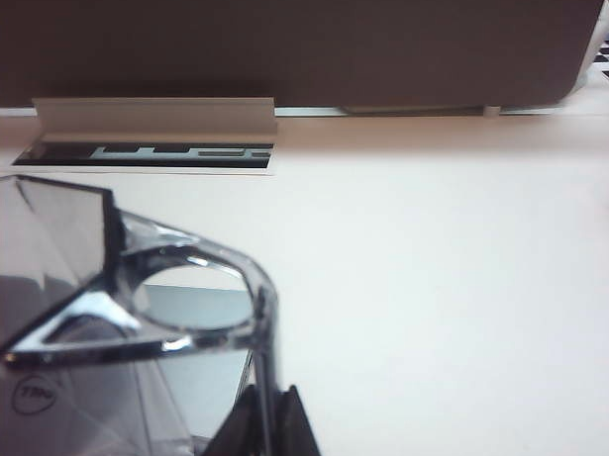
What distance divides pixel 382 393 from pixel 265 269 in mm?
174

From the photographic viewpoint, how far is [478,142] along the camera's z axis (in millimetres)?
619

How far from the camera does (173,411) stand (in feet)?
1.126

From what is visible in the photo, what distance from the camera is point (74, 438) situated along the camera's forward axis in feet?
1.089

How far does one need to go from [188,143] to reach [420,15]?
0.361m

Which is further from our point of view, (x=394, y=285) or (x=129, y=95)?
(x=129, y=95)

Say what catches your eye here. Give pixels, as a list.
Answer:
- water cup [142,310]

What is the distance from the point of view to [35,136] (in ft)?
2.316

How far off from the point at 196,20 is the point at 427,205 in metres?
0.382

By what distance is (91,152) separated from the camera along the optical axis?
664mm

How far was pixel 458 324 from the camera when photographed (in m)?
0.404

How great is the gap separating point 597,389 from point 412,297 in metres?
0.162

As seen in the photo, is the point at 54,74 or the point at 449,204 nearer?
the point at 449,204

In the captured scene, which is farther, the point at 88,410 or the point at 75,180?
the point at 75,180

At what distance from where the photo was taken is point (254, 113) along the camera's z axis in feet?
2.136

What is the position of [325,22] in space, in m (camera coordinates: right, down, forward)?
(0.027, -0.265, 0.581)

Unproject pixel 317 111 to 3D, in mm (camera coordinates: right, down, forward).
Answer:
(20, -185, 713)

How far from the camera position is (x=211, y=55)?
2.062 ft
